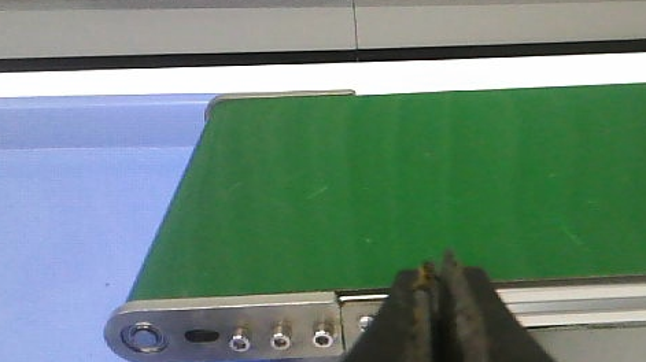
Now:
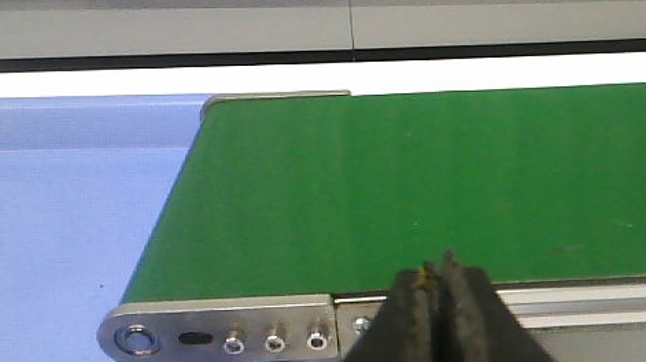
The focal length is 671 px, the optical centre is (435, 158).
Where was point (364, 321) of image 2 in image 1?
[368, 319]
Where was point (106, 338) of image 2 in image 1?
[113, 335]
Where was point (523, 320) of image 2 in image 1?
[522, 318]
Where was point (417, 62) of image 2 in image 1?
[421, 62]
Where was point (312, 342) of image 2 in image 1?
[317, 339]
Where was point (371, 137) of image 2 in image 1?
[375, 137]
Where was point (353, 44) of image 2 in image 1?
[356, 44]
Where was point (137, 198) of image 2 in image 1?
[142, 197]
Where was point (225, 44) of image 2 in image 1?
[229, 44]
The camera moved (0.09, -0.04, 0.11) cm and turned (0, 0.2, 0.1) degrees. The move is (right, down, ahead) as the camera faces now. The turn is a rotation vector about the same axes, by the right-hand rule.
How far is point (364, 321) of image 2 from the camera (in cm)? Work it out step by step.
In image 1: (368, 319)
Lens distortion: small
Without the rotation = (368, 319) rotated by (0, -0.2, -0.1) degrees = (366, 319)
Disparity in x = 366 - 364 = 2 px, too small to triangulate
Depth by eye ≈ 24.1 cm
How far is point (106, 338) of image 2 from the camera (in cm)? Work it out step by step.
In image 1: (113, 335)
Lens distortion: small
Without the rotation = (113, 335) rotated by (0, -0.2, -0.1) degrees = (110, 336)
Disparity in x = 110 - 106 = 4 px, too small to triangulate
Depth by eye ≈ 23.8 cm
